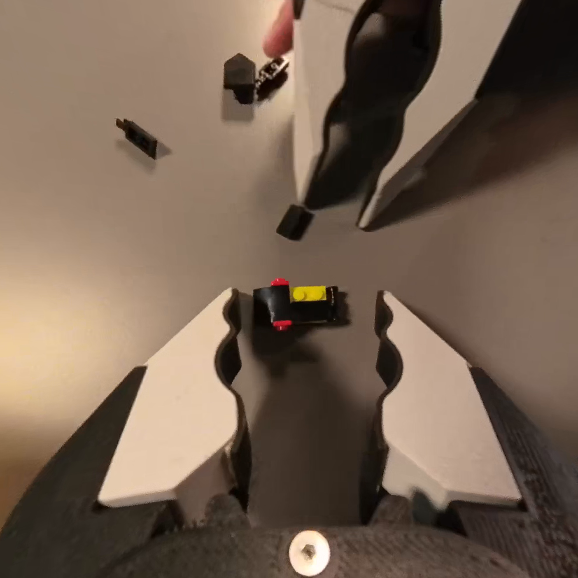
[request] depth from camera for the surface at (273, 193)
Round it.
[reply] That's 7 inches.
[request] How far does the surface at (390, 488) lie from the point of view of this shot? Round it.
[reply] Roughly 3 inches from the viewpoint.
[request] What depth would a depth sensor at the camera report for the surface at (331, 396)? Round it.
[reply] The surface at (331, 396) sits about 6 inches away.
